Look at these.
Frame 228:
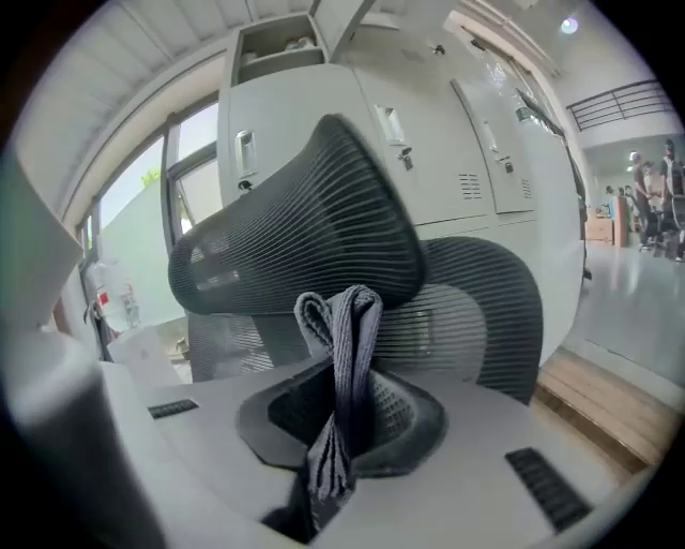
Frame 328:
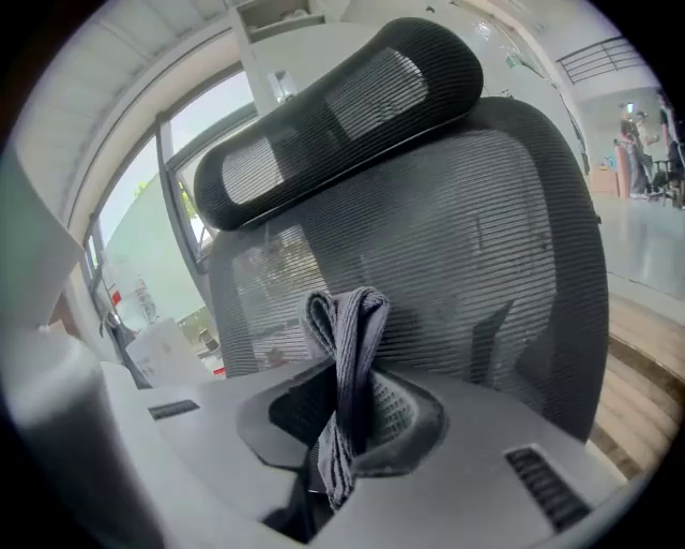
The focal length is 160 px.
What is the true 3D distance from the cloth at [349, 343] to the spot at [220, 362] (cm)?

145 centimeters

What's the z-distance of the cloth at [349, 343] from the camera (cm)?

9 centimeters

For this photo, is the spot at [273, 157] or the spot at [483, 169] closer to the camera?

the spot at [483, 169]

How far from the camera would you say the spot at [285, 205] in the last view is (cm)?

20 centimeters

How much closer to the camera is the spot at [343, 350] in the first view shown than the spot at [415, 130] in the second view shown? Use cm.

4 centimeters

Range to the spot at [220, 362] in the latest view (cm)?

98 centimeters

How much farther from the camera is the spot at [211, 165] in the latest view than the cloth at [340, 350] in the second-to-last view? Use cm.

8 centimeters

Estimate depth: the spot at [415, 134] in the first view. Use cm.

27 centimeters

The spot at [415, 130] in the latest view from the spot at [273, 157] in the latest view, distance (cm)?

17 centimeters

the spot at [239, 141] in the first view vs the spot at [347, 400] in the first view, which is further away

the spot at [239, 141] in the first view

